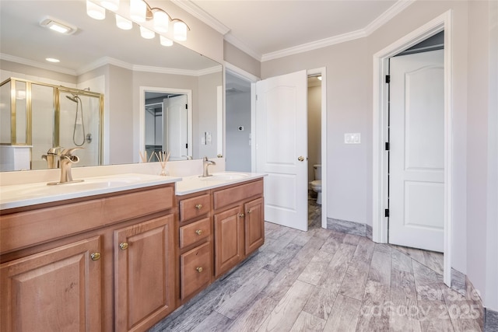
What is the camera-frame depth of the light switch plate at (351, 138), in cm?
274.2
